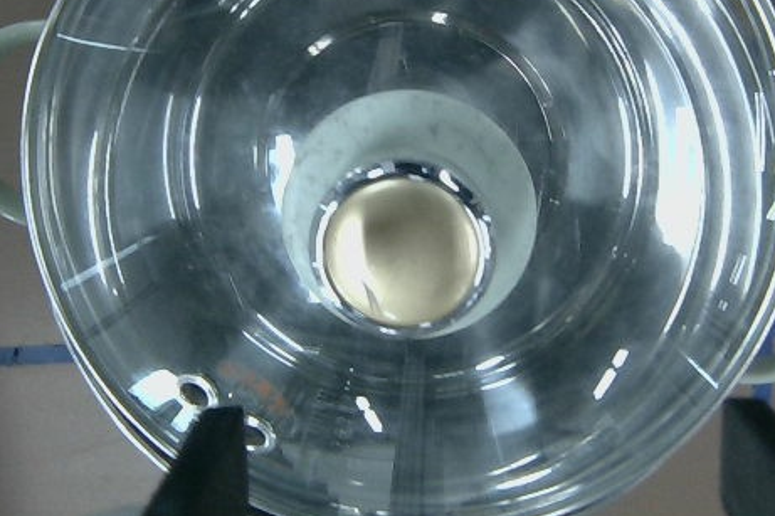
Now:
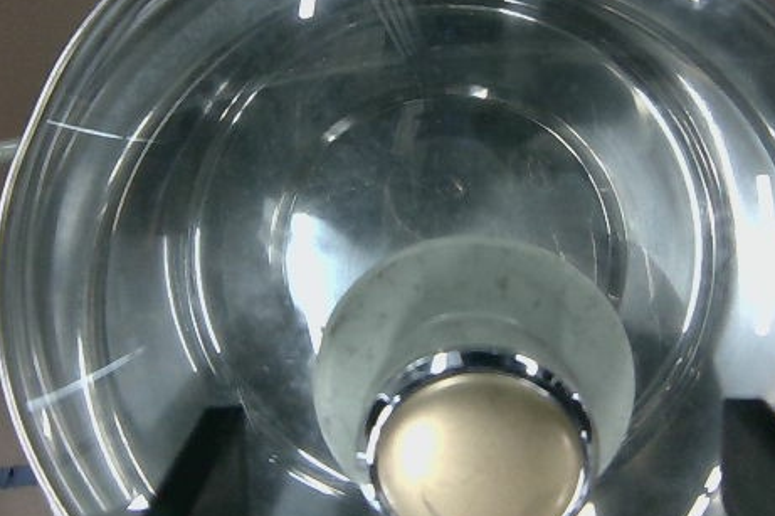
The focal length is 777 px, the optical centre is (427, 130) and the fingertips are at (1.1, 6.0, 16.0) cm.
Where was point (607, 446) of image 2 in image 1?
[510, 263]
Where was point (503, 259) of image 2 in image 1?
[434, 109]
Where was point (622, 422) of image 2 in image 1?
[525, 249]
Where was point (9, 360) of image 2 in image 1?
[31, 199]
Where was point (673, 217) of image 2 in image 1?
[606, 137]
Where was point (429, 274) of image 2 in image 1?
[376, 119]
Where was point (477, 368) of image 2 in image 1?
[405, 175]
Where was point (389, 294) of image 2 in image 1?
[343, 134]
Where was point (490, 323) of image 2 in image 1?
[419, 149]
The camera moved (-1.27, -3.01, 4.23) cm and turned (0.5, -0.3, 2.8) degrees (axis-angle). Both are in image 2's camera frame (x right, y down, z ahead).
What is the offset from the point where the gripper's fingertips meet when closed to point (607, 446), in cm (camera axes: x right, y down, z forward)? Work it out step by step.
In image 1: (510, 263)
Lens distortion: small
Without the rotation = (510, 263) rotated by (-0.5, 0.3, -2.8) degrees = (521, 266)
Disparity in y = 266 - 446 = -180 px
Pixels from centre = 266 - 130 = 136 px
Depth = (focal length · move down - pixels from centre · move ahead) / disparity = (777 · (-3.01) - 136 · 4.23) / (-180) = (-2338.77 - 575.28) / (-180) = -2914.05 / (-180) = 16.2 cm
Right of the camera = (x - centre x) · depth / focal length = (607 - 427) · 16.2 / 777 = 3.8 cm
Down from the camera = (y - centre y) · depth / focal length = (446 - 130) · 16.2 / 777 = 6.6 cm
From the fingertips = (right, down, depth) - fingertips = (3.8, 6.6, 16.2) - (1.1, 6.0, 16.0) = (2.7, 0.6, 0.2) cm
Would closing now pinch that exact spot? maybe
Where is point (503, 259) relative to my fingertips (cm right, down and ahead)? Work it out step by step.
In image 1: (434, 109)
Lens distortion: small
Without the rotation = (434, 109) rotated by (-0.5, 0.3, -2.8) degrees = (437, 115)
Disparity in y = 115 - 259 = -144 px
Pixels from centre = 115 - 130 = -15 px
Depth = (focal length · move down - pixels from centre · move ahead) / disparity = (777 · (-3.01) - (-15) · 4.23) / (-144) = (-2338.77 - (-63.45)) / (-144) = -2275.32 / (-144) = 15.8 cm
Right of the camera = (x - centre x) · depth / focal length = (503 - 427) · 15.8 / 777 = 1.5 cm
Down from the camera = (y - centre y) · depth / focal length = (259 - 130) · 15.8 / 777 = 2.6 cm
From the fingertips = (right, down, depth) - fingertips = (1.5, 2.6, 15.8) - (1.1, 6.0, 16.0) = (0.4, -3.4, -0.2) cm
Would closing now pinch that exact spot? no
